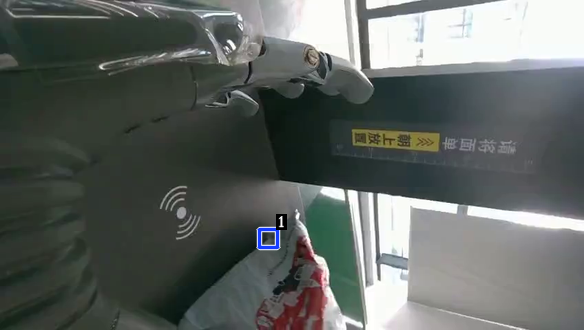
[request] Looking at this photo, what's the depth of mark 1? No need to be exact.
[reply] 19 in
